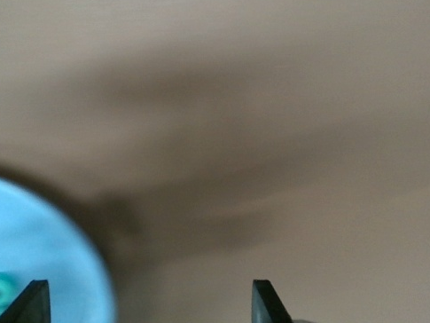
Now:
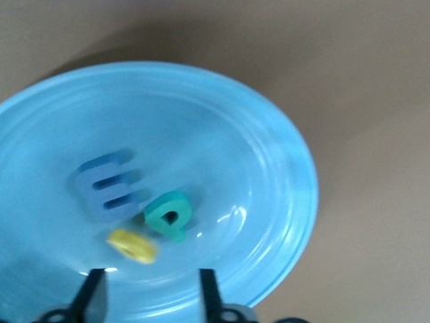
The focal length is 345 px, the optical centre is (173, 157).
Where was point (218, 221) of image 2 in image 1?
hidden
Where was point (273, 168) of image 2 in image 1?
[82, 274]
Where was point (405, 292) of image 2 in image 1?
out of view
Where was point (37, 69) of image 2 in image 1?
out of view
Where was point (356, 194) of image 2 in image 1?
[175, 317]
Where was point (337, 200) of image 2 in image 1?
[156, 318]
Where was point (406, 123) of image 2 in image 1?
[215, 265]
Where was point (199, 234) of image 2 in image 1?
hidden
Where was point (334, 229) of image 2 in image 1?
out of view
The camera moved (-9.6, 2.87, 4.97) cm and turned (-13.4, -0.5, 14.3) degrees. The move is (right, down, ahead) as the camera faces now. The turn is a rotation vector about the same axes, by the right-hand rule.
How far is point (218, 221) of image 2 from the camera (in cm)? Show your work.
In image 1: hidden, so can't triangulate
Depth by eye ≈ 20.5 cm
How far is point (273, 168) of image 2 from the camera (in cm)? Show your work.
In image 1: (82, 274)
Lens distortion: small
With the camera's turn undone = (82, 274) rotated by (13.4, 0.5, -14.3) degrees = (110, 207)
Disparity in x = 110 − 273 = -163 px
Pixels from centre = 110 − 173 = -63 px
Depth = (focal length × move right − pixels from centre × move ahead) ÷ disparity = (345 × (-9.6) − (-63) × 4.97) ÷ (-163) = (-3312 − (-313.11)) ÷ (-163) = -2998.89 ÷ (-163) = 18.4 cm
